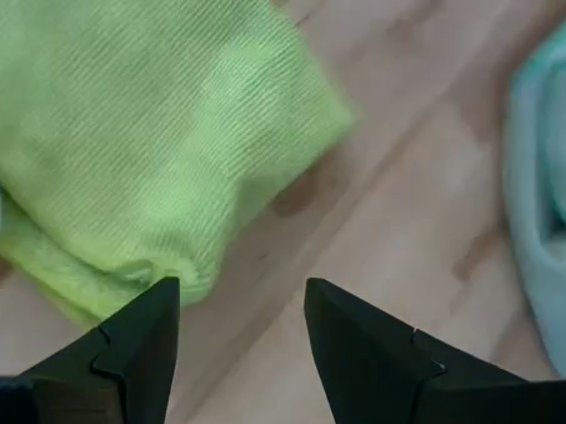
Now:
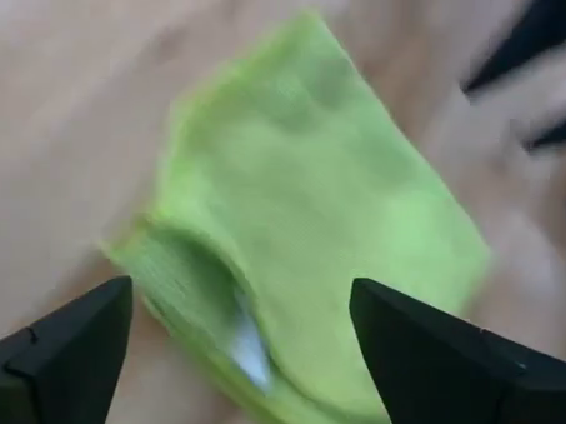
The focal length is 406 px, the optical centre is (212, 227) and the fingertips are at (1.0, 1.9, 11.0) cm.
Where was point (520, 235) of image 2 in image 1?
[426, 118]
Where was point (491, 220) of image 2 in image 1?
[386, 98]
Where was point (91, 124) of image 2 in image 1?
out of view
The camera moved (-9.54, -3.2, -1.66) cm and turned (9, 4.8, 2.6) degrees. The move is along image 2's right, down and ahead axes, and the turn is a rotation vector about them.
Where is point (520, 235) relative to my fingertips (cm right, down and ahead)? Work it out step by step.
In image 1: (426, 118)
Lens distortion: small
Without the rotation = (426, 118) rotated by (-9, -4.8, -2.6) degrees = (375, 179)
Parallax in x = 375 - 520 = -145 px
Pixels from centre = 375 - 212 = 163 px
Depth = (focal length * move right - pixels from centre * move ahead) / parallax = (406 * (-9.54) - 163 * (-1.66)) / (-145) = (-3873.24 - (-270.58)) / (-145) = -3602.66 / (-145) = 24.8 cm
Right of the camera ~ 19.0 cm
Down from the camera ~ 0.5 cm
Offset = (right, down, depth) - fingertips = (19.0, 0.5, 24.8) - (1.0, 1.9, 11.0) = (18.0, -1.4, 13.8) cm
Is that point where the fingertips would close? no
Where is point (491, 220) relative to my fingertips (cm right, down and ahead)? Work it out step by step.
In image 1: (386, 98)
Lens distortion: small
Without the rotation = (386, 98) rotated by (-9, -4.8, -2.6) degrees = (337, 162)
Parallax in x = 337 - 491 = -154 px
Pixels from centre = 337 - 212 = 125 px
Depth = (focal length * move right - pixels from centre * move ahead) / parallax = (406 * (-9.54) - 125 * (-1.66)) / (-154) = (-3873.24 - (-207.5)) / (-154) = -3665.74 / (-154) = 23.8 cm
Right of the camera = (x - centre x) * depth / focal length = (491 - 212) * 23.8 / 406 = 16.4 cm
Down from the camera = (y - centre y) * depth / focal length = (220 - 227) * 23.8 / 406 = -0.4 cm
Offset = (right, down, depth) - fingertips = (16.4, -0.4, 23.8) - (1.0, 1.9, 11.0) = (15.4, -2.3, 12.8) cm
Is that point where the fingertips would close? no
